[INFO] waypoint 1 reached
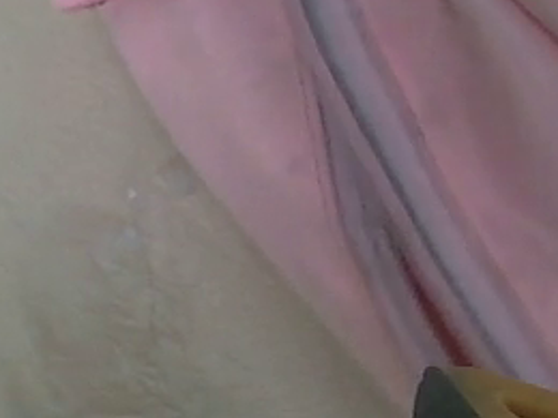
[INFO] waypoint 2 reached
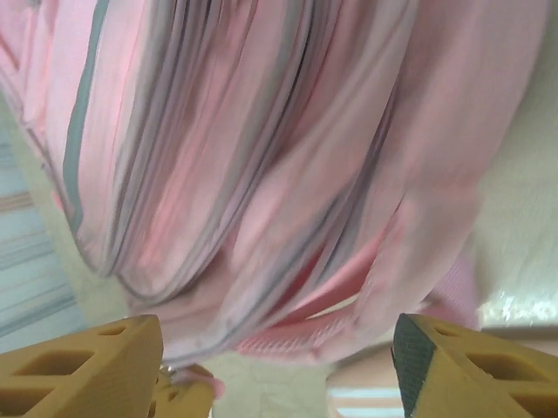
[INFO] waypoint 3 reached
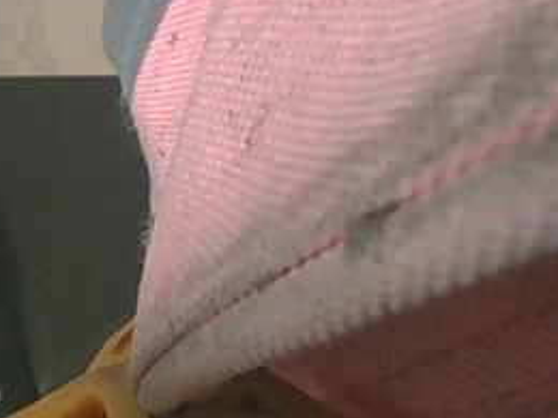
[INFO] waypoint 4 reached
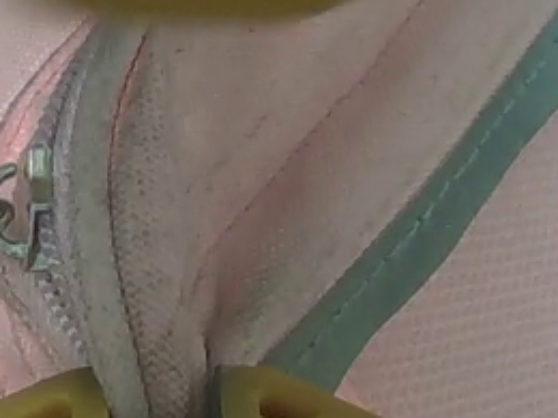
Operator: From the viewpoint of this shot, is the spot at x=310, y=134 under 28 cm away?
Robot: yes
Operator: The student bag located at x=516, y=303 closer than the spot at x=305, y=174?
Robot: no
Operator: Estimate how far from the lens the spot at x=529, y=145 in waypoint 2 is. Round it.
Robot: around 14 cm
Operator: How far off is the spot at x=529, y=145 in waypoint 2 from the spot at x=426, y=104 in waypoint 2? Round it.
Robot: around 5 cm
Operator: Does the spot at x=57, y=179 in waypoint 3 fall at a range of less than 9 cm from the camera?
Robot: no
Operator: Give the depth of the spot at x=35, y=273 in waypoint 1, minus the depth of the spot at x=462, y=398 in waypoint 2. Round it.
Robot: 11 cm
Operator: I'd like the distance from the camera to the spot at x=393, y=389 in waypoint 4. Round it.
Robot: around 12 cm
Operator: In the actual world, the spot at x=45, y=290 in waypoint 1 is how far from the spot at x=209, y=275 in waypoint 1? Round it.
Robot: around 3 cm
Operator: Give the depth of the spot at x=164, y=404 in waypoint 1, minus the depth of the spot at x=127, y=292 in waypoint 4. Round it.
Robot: 9 cm
